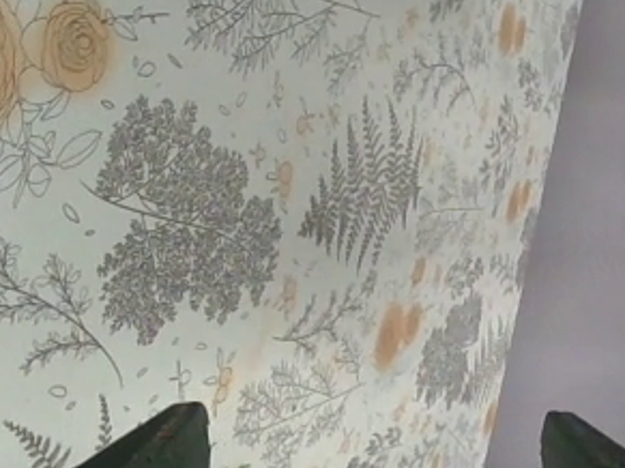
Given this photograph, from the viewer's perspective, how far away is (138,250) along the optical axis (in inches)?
12.11

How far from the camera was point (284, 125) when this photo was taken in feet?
1.261

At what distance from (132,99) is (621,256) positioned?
71.4 centimetres

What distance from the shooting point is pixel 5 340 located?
259 mm

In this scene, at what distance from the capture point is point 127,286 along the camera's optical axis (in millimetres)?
306

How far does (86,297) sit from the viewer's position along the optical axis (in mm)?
288

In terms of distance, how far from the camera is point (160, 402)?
1.101 ft

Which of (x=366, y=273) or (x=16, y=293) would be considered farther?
(x=366, y=273)

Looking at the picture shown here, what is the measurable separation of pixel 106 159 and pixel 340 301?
0.214m

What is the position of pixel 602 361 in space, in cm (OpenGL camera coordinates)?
(31.6, -13.9, -88.8)

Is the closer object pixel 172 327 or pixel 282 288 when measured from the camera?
pixel 172 327

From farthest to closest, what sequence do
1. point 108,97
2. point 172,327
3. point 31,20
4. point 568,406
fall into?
point 568,406 → point 172,327 → point 108,97 → point 31,20

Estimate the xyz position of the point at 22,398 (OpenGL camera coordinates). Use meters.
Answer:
(-0.091, -0.052, -0.269)

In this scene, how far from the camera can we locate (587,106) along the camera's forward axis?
90.8 cm

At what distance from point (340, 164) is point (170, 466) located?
327 millimetres

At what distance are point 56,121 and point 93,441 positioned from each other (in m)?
0.114

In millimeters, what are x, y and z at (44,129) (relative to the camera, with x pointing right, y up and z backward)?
(-79, 30, -261)

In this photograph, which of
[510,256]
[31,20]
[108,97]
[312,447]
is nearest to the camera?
[31,20]

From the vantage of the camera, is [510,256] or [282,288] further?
[510,256]

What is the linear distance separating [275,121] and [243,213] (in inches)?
1.71

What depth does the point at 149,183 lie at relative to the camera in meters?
0.308

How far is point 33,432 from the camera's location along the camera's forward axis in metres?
0.276

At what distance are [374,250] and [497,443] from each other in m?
0.523
